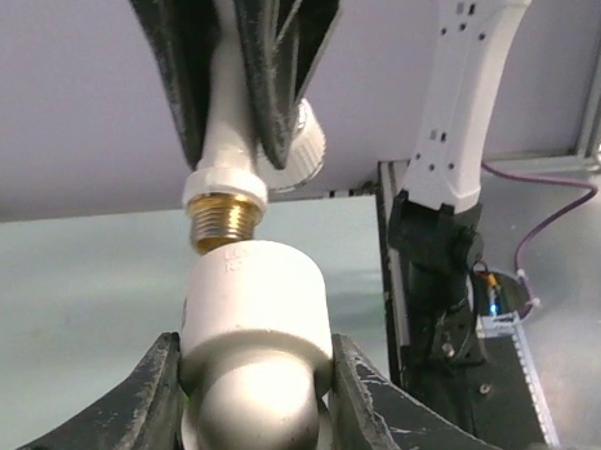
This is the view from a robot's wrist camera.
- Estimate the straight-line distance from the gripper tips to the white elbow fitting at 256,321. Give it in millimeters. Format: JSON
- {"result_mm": 31}
